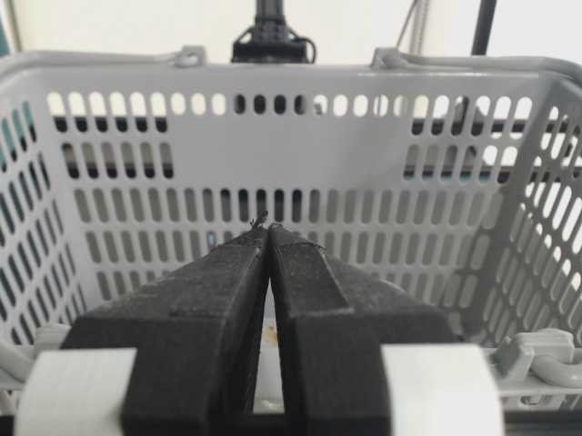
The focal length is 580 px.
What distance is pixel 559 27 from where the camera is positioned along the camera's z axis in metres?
1.00

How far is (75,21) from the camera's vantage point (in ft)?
3.34

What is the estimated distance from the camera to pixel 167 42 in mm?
1025

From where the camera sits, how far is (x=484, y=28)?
975 mm

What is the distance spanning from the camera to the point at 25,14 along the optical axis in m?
1.01

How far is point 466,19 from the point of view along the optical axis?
0.98 meters

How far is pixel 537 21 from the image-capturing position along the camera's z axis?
39.44 inches

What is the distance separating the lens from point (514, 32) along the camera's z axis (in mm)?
1013

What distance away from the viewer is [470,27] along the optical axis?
0.99m
